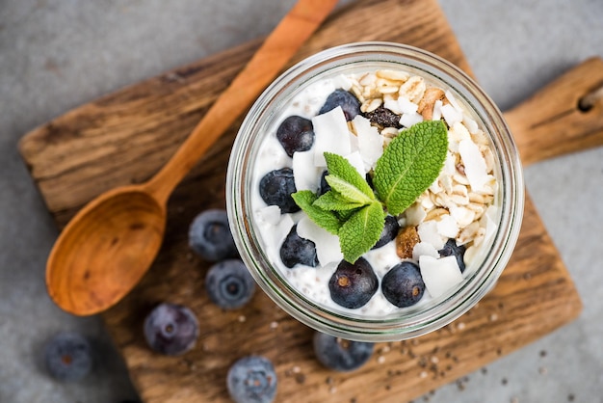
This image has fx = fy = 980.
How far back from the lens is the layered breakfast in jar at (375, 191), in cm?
30.7cm
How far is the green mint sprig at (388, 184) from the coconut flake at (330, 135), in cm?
2.4cm
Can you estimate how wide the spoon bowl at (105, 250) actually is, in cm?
3.5cm
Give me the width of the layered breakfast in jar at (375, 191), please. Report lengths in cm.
7.8cm
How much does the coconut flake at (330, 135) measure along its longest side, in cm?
1.9cm
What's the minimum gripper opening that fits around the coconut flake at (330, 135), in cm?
1.1cm
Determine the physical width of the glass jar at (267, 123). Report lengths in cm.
9.8cm
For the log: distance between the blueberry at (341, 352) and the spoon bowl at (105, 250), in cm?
10.0cm
